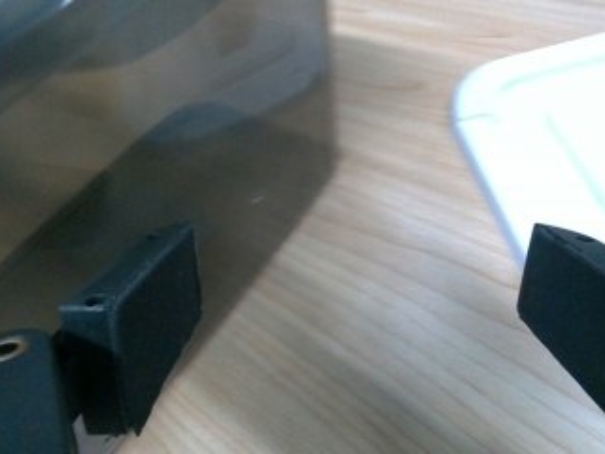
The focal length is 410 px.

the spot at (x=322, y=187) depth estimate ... 20.1 centimeters.
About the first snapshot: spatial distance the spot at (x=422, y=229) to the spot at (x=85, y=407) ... 14.3 centimeters.
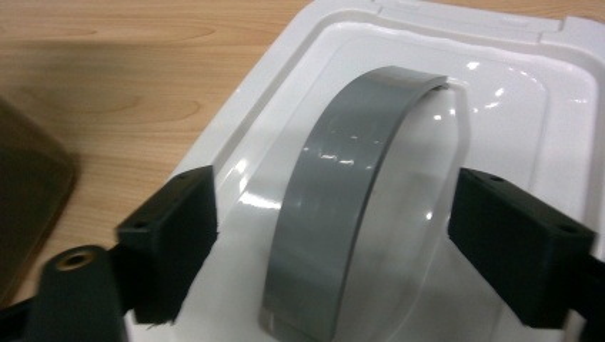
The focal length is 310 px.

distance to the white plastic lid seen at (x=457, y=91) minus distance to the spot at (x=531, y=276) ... 8.4 centimeters.
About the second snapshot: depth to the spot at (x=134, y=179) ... 15.6 centimeters.
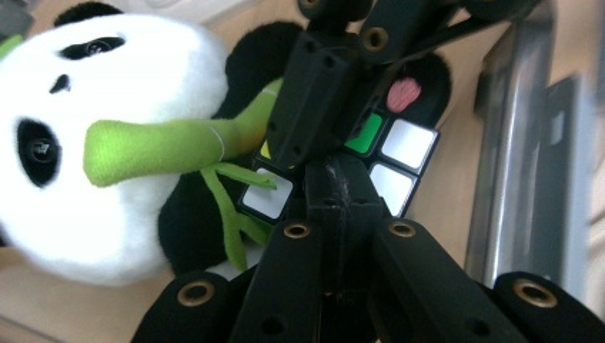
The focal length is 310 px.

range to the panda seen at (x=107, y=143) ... 7.9 centimeters.
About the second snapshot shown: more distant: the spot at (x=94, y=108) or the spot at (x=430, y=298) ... The spot at (x=94, y=108).
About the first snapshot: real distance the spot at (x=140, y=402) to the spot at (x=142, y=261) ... 2.4 centimeters.
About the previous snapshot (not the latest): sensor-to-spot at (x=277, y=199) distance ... 13.7 centimeters.
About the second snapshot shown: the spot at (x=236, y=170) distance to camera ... 14.8 centimeters.
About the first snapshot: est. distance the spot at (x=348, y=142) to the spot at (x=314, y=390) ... 12.5 centimeters.
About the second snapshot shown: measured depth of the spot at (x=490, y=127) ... 13.7 centimeters.
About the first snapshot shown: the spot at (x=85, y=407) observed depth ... 6.6 centimeters.
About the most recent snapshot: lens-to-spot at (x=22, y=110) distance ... 11.8 centimeters.
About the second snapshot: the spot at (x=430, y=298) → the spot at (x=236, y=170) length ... 9.7 centimeters.
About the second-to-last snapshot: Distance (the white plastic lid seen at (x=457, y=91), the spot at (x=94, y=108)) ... 20.4 centimeters.
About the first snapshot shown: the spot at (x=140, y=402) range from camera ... 7.0 centimeters.
